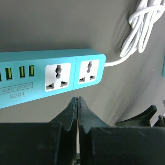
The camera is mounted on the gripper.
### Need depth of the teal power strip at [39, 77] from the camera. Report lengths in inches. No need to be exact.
6 inches

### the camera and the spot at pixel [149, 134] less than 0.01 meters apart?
no

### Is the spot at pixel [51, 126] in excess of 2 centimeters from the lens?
yes

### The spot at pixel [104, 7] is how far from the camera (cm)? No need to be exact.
20 centimeters

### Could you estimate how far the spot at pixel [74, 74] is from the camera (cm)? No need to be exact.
18 centimeters

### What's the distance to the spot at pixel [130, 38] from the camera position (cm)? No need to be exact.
25 centimeters

